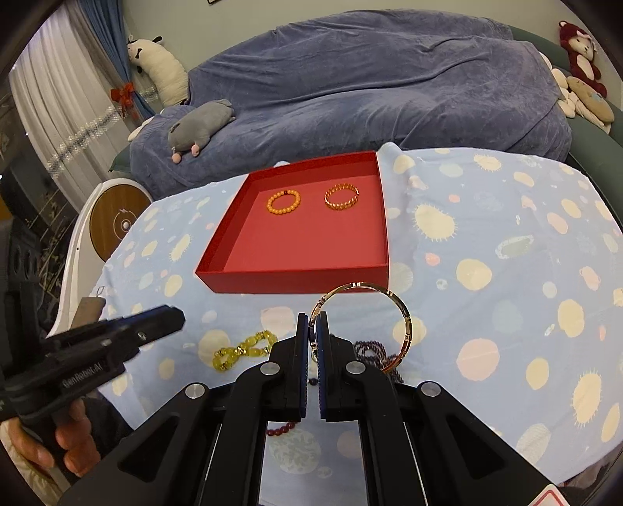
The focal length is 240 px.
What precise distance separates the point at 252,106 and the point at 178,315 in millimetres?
1402

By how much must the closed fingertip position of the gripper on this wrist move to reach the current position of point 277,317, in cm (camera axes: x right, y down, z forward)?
(-4.1, 2.8, 14.3)

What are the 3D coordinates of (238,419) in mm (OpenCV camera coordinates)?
(-21, 45, 56)

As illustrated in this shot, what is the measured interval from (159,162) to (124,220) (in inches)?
13.97

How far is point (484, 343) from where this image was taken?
18.6 cm

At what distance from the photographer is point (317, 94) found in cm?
101.1

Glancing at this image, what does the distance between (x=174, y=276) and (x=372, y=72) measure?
3.943ft

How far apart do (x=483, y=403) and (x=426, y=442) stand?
7.09 inches

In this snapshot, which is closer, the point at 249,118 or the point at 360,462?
the point at 360,462

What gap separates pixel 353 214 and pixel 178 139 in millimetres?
1066

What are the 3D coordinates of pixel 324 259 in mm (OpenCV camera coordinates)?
(15, -4, 311)

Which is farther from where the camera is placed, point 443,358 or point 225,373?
point 225,373

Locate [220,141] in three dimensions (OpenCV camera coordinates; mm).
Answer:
(-425, -557, 960)

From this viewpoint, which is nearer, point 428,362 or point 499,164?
point 428,362

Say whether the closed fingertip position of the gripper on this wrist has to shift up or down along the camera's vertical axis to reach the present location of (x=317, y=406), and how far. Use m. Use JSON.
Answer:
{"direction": "down", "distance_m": 0.101}

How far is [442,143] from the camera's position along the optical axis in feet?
2.370

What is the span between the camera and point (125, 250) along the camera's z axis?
513 mm

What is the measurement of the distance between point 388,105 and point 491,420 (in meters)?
0.959

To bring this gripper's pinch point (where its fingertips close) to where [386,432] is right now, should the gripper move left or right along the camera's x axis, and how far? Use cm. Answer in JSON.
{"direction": "right", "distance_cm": 1.8}

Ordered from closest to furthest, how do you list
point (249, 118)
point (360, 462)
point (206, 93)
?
point (360, 462)
point (249, 118)
point (206, 93)

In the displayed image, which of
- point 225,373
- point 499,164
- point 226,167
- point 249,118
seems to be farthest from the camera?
point 249,118

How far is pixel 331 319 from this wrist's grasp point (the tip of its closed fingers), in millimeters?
130

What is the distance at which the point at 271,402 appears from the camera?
0.225 ft

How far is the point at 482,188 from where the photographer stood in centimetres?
31.3

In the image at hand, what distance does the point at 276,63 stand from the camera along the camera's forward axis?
0.971 metres

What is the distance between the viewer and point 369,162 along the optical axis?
0.378 meters

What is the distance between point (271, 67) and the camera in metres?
0.988
